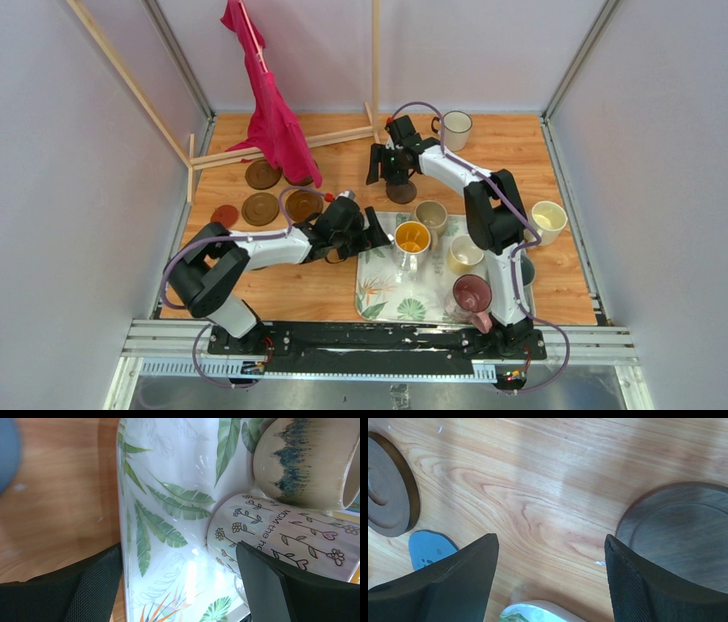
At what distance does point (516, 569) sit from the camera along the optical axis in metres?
0.235

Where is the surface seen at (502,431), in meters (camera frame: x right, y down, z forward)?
(-0.033, -0.063, 0.187)

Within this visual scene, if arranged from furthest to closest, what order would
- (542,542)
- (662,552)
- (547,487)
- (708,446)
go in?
(542,542) > (547,487) > (662,552) > (708,446)

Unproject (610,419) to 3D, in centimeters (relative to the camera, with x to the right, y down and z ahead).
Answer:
(3.6, -5.8, 14.9)

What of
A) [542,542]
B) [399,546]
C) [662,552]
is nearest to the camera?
[662,552]

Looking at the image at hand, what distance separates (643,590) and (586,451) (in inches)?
4.25

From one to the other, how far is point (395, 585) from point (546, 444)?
0.411 feet

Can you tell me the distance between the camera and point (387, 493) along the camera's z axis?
271 millimetres

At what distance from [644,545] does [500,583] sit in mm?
143

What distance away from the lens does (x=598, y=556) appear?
0.191m

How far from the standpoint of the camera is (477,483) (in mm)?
217

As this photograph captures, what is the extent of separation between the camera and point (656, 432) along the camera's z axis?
14.1cm

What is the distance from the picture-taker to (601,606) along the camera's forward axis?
0.207 m

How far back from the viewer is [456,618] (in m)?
0.093

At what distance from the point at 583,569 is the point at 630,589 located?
111 mm

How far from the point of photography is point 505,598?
259 mm

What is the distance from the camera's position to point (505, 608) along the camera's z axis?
0.264 m

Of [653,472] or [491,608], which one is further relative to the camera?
[491,608]

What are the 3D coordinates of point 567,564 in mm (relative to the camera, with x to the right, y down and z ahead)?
(15, 34, 207)

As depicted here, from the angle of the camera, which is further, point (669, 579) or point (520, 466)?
point (520, 466)

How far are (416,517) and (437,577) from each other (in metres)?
0.208

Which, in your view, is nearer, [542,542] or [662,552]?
[662,552]

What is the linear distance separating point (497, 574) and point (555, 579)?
0.061 metres
